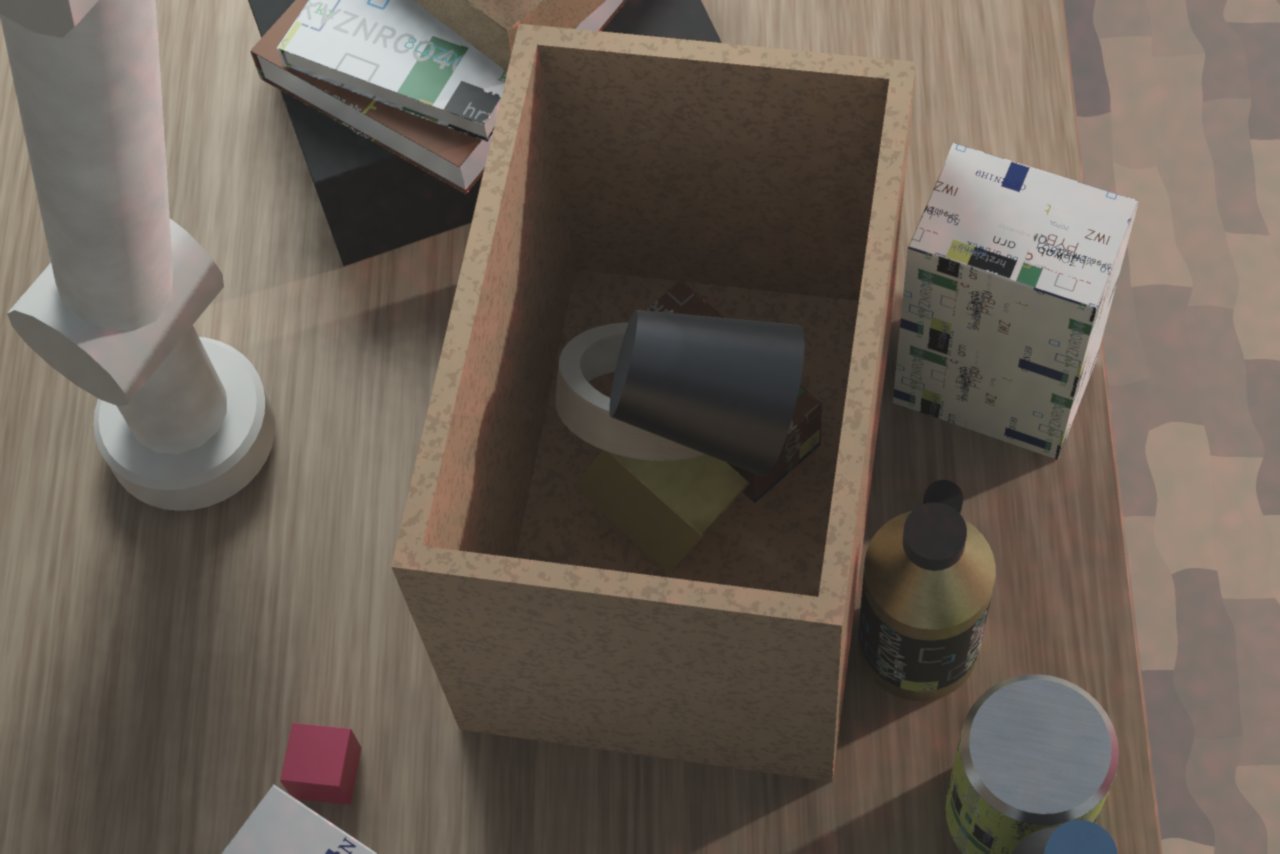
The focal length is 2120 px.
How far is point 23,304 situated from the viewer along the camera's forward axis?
1053 millimetres

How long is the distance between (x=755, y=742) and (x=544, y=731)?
11.6 centimetres

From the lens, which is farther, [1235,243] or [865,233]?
[1235,243]

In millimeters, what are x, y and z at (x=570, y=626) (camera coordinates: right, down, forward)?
(-32, 91, 969)

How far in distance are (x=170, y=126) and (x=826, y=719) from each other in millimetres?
588

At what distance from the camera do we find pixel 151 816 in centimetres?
112.3

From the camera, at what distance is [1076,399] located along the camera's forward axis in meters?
1.149

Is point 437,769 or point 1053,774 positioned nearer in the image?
point 1053,774

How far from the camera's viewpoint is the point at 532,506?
118.9 centimetres

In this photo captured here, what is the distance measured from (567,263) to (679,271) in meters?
0.066

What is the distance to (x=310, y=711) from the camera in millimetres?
1145

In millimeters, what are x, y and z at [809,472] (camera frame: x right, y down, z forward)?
(95, 25, 1188)

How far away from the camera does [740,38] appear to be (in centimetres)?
133.0

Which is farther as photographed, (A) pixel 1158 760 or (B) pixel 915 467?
(A) pixel 1158 760

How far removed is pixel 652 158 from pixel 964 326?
189 millimetres

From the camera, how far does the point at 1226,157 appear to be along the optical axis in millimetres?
2005

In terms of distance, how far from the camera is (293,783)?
3.596 ft
